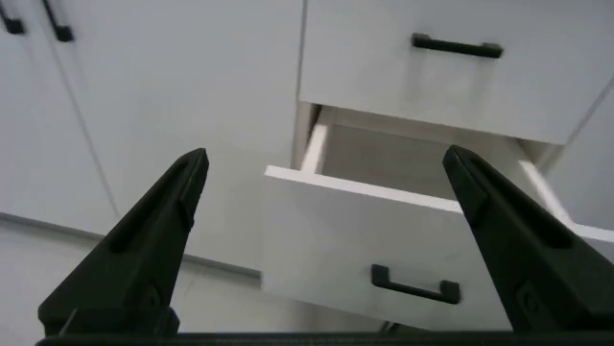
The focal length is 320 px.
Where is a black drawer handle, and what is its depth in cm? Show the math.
Location: (489, 49)
Edge pixels: (412, 39), (501, 52)
Size in the image = sqrt((501 - 412)^2 + (52 - 39)^2) = 90 px
True size: about 10.0 cm
Depth = focal length * true size / size in the image = 320 * 10.0 / 90 = 35.6 cm
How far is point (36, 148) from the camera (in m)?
0.598
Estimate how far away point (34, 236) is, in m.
0.835
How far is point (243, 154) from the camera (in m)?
0.513
